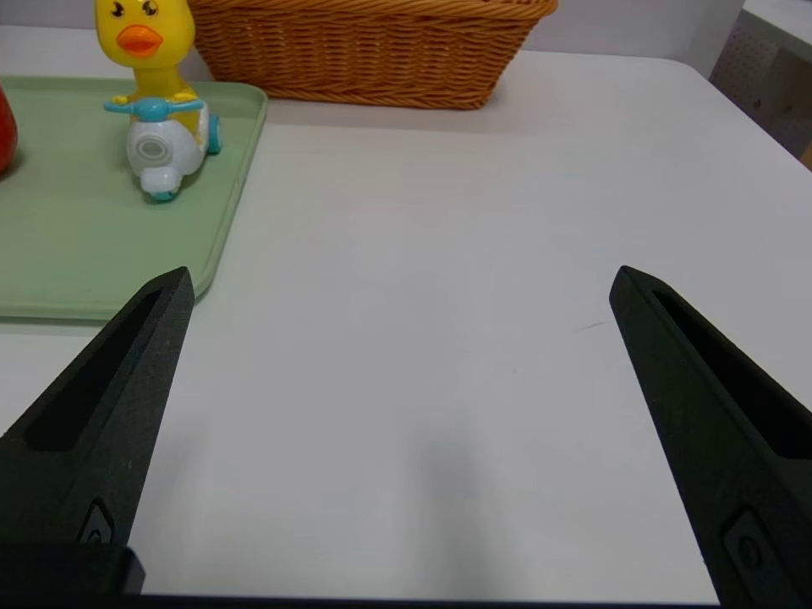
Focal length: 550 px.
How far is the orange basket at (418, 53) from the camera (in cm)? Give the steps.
Real size: about 23.9 cm
Edge pixels: (201, 54), (514, 54)
Size in pixels = 514 - 201 = 313 px
Depth = focal length * real size / size in pixels = 550 * 23.9 / 313 = 42.0 cm
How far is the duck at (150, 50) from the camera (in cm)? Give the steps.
Real size: about 4.5 cm
Edge pixels: (103, 52), (189, 49)
Size in pixels = sqrt((189 - 103)^2 + (52 - 49)^2) = 86 px
Depth = focal length * real size / size in pixels = 550 * 4.5 / 86 = 28.8 cm
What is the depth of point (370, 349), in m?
0.252
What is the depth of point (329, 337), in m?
0.257
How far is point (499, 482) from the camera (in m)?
0.205
